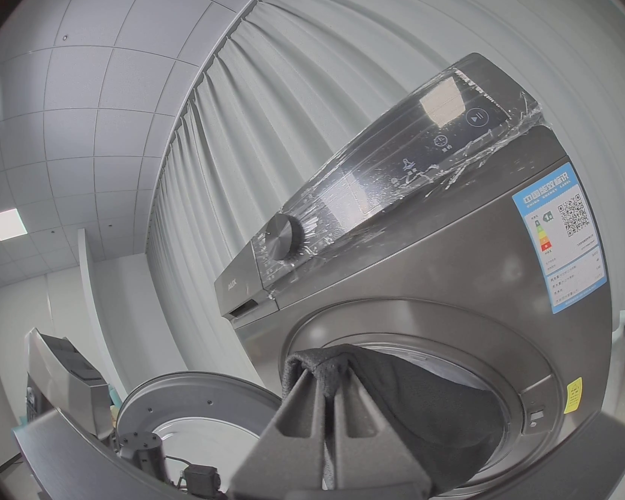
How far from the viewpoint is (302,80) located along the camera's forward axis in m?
0.831

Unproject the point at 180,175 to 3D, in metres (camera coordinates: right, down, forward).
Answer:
(-1.390, -0.793, 1.788)

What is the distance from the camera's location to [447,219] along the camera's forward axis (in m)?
0.143

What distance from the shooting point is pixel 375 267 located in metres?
0.190

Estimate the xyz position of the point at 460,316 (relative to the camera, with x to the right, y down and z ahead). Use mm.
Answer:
(141, 63, 150)

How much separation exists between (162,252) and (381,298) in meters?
3.347

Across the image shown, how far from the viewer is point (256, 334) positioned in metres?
0.363

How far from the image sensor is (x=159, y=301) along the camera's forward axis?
3.168 metres

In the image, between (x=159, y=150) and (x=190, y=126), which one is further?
(x=159, y=150)

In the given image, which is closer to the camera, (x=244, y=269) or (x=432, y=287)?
(x=432, y=287)

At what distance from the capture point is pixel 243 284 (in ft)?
1.112

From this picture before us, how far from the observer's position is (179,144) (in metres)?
1.818

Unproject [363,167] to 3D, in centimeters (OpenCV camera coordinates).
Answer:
(5.0, -8.2, 18.2)

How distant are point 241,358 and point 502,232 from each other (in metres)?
1.764

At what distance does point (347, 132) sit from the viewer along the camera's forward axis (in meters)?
0.739

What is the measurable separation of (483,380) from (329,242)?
0.763 ft

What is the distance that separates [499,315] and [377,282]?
12.4cm

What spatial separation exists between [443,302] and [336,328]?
0.143 meters

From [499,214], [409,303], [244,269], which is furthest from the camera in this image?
[244,269]

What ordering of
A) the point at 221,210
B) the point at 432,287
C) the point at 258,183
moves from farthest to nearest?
the point at 221,210 > the point at 258,183 > the point at 432,287

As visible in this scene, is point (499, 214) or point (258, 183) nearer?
point (499, 214)

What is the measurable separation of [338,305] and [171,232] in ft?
8.606

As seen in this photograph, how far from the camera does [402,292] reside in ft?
0.586
